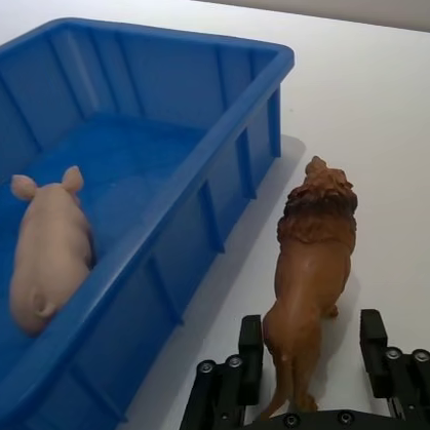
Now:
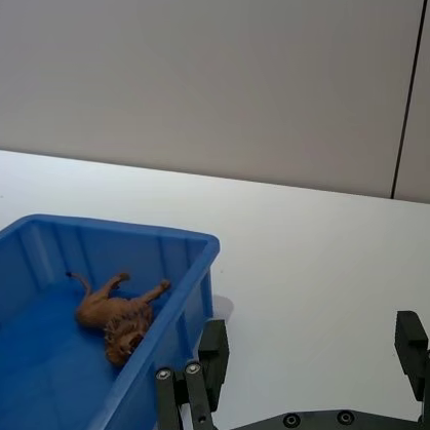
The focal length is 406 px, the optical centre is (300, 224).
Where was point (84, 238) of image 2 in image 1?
[126, 48]
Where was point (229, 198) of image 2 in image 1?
[300, 34]
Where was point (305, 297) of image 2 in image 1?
[393, 144]
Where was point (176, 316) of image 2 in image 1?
[234, 132]
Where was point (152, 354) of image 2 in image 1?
[203, 171]
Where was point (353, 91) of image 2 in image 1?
out of view
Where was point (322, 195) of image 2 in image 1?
[416, 35]
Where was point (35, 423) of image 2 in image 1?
hidden
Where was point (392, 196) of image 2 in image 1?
out of view
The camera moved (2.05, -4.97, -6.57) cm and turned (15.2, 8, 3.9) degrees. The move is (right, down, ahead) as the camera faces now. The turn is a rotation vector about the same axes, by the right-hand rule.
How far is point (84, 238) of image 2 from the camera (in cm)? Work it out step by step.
Match in image 1: (126, 48)
Lens distortion: small
With the camera's turn undone = (126, 48) rotated by (-15.2, -8, -3.9) degrees = (62, 171)
Parallax in y = 171 - 238 = -67 px
Pixels from centre = 171 - 224 = -53 px
Depth = (focal length · move down - pixels from centre · move ahead) / parallax = (406 · (-4.97) - (-53) · (-6.57)) / (-67) = (-2017.82 - 348.21) / (-67) = -2366.03 / (-67) = 35.3 cm
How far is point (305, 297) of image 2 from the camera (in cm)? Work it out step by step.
Match in image 1: (393, 144)
Lens distortion: small
With the camera's turn undone = (393, 144) rotated by (-15.2, -8, -3.9) degrees = (332, 249)
Parallax in y = 249 - 297 = -48 px
Pixels from centre = 249 - 224 = 25 px
Depth = (focal length · move down - pixels from centre · move ahead) / parallax = (406 · (-4.97) - 25 · (-6.57)) / (-48) = (-2017.82 - (-164.25)) / (-48) = -1853.57 / (-48) = 38.6 cm
